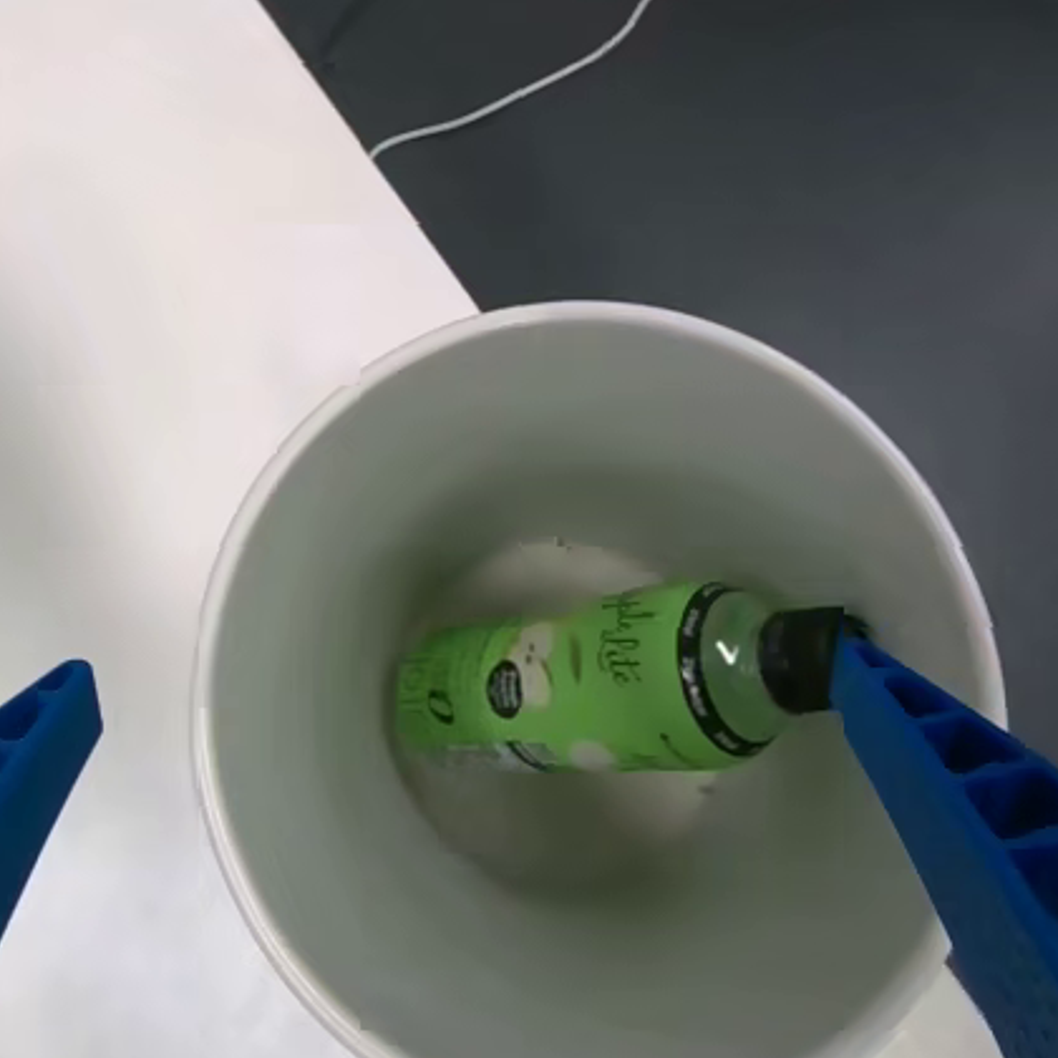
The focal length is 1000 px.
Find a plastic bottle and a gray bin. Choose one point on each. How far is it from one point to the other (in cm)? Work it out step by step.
Plastic bottle: pixel (595, 676), depth ≈ 32.6 cm
Gray bin: pixel (308, 588), depth ≈ 32.7 cm
Gap across the image ≈ 9.9 cm
Depth gap = 32.7 − 32.6 = 0.1 cm
Straight-line distance = √(gap across the image² + depth gap²) = √(9.9² + 0.1²) = 9.9 cm
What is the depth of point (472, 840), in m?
0.43
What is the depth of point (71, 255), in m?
0.57
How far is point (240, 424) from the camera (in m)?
0.53
